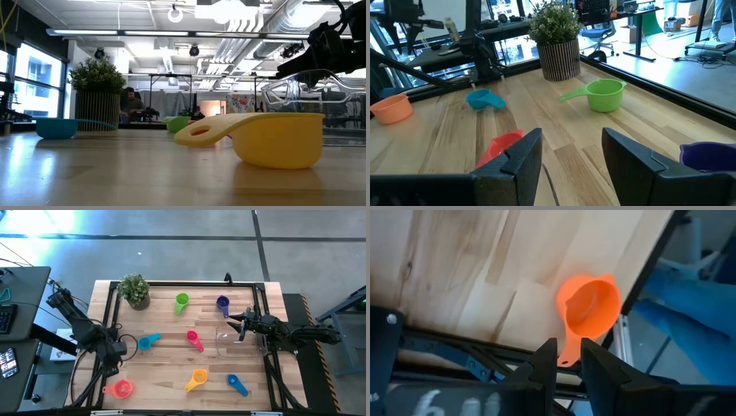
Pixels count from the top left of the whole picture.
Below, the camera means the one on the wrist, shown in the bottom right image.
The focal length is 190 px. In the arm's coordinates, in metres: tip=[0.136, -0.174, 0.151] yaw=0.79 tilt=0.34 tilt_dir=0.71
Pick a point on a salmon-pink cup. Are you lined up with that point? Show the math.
Salmon-pink cup: pixel (590, 308)
Where the gripper would land: (521, 286)
Offset right in the picture ≈ 0.110 m
Offset up in the picture ≈ -0.044 m
Picture right, in the arm's axes = (cos(yaw), sin(yaw)) = (cos(0.79), sin(0.79)) = (0.704, 0.710)
Picture up, in the arm's axes = (-sin(yaw), cos(yaw)) = (-0.710, 0.704)
Move = offset right · picture right + offset up · picture up = 0.110 · (0.704, 0.710) + (-0.044) · (-0.710, 0.704) = (0.109, 0.047) m
New position = tip + move = (0.136, -0.174) + (0.109, 0.047) = (0.245, -0.127) m
Length of the move = √(0.109² + 0.047²) = 0.119 m
Lined up (within 0.02 m)? 0.119 ≥ 0.02, so no
